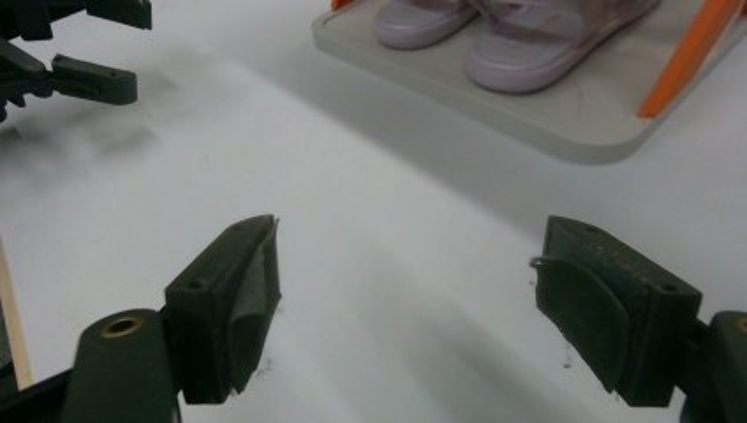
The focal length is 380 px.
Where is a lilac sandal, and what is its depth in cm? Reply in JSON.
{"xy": [413, 22], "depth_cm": 24.3}
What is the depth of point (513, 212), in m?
0.17
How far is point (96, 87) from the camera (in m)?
0.23
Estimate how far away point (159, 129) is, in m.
0.26
